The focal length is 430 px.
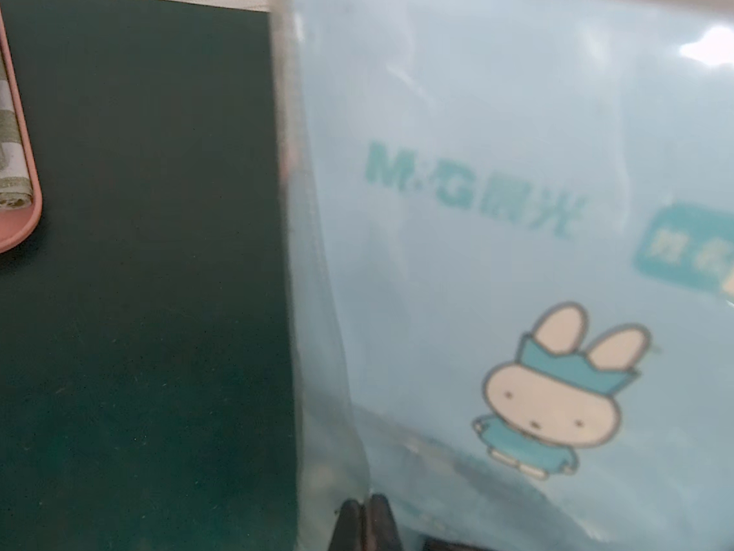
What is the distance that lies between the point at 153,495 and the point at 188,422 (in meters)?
0.039

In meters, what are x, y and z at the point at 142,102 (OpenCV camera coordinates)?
(-0.176, -0.127, 0.340)

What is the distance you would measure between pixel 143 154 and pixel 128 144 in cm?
1.2

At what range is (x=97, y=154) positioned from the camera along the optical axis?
306mm

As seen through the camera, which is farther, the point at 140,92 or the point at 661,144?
the point at 140,92

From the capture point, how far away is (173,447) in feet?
0.825

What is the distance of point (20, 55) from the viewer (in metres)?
0.312

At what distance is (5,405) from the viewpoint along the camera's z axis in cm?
22.6

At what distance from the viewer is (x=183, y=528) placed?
23.7 cm

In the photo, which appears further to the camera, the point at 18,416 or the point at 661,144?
the point at 18,416

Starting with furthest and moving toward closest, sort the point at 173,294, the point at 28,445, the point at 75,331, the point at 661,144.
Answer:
the point at 173,294 > the point at 75,331 > the point at 28,445 > the point at 661,144

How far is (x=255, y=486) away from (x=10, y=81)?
0.297 m

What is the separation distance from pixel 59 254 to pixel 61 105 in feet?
0.373

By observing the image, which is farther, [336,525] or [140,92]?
[140,92]

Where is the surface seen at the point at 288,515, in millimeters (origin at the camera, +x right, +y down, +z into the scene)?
(-48, 137, 262)

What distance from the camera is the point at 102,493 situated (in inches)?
8.98

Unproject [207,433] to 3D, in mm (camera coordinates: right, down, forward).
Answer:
(-97, 90, 262)

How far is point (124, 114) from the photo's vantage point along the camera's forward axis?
328mm

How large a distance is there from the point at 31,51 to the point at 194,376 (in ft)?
0.846

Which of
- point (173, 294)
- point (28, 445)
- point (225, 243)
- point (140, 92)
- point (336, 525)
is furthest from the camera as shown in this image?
point (140, 92)

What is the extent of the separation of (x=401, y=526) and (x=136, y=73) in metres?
0.375

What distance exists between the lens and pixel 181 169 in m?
0.329

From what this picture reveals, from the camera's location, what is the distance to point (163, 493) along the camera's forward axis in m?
0.240
